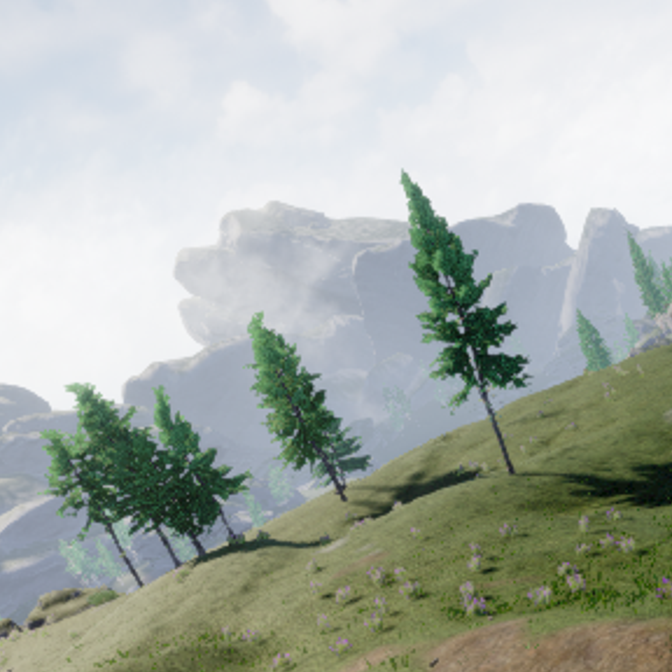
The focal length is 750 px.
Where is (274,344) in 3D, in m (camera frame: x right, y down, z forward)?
(-3.61, 0.88, 50.72)

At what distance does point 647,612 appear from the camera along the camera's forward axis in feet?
47.8

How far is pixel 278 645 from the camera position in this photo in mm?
25553

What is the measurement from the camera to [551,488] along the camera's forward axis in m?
32.8

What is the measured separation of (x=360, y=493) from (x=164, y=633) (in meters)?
21.3

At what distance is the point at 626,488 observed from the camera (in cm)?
3087

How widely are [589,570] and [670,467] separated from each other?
1355 cm

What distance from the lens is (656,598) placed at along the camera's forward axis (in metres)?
16.1

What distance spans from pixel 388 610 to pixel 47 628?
36406mm

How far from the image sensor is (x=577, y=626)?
15057 mm

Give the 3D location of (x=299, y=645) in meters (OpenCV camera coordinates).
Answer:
(-1.20, 10.45, 24.56)

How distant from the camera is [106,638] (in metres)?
36.2

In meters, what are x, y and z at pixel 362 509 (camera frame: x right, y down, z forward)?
(1.85, 11.48, 48.29)

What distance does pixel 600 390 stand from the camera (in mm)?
48515

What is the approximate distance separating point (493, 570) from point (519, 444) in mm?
22706

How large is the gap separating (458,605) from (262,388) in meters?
29.9

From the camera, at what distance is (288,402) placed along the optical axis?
2115 inches
